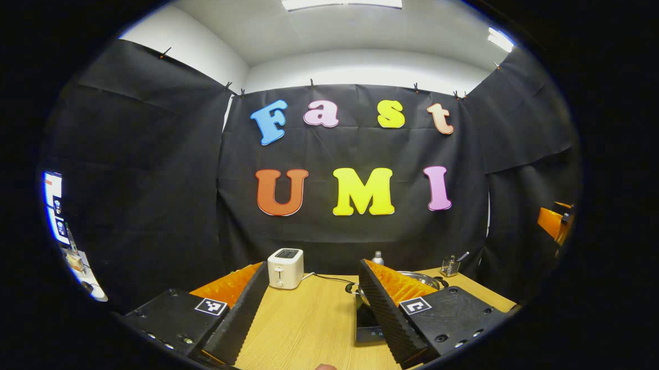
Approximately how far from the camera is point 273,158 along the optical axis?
3.287 feet

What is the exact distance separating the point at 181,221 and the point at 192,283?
401mm

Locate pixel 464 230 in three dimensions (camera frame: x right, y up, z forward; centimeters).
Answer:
(79.7, -29.1, 79.0)

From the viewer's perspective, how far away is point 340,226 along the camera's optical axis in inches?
37.22

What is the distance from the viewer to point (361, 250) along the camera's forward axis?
2.996 ft

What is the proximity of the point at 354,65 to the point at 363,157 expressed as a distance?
5.035 feet

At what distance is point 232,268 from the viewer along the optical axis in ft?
2.816

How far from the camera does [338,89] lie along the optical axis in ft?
3.630

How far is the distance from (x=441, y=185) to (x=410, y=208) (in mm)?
262

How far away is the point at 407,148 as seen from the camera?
1.043m

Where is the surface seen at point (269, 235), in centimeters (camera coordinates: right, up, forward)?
(-33.5, -32.5, 92.7)

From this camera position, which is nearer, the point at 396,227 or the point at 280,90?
the point at 396,227

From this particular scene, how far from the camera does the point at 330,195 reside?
0.978 meters

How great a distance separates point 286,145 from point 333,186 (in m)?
0.390

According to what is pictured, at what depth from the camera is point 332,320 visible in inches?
15.86

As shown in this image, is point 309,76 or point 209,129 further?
point 309,76

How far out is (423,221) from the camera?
90.1cm

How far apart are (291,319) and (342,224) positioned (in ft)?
2.057

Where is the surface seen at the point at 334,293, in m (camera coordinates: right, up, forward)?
(0.030, -0.494, 0.593)

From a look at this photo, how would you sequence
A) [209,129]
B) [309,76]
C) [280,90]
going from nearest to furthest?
[209,129]
[280,90]
[309,76]

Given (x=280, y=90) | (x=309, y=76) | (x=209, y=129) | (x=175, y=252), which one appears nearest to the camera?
(x=175, y=252)

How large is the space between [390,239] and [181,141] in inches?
51.60

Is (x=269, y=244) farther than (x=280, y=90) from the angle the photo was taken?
No
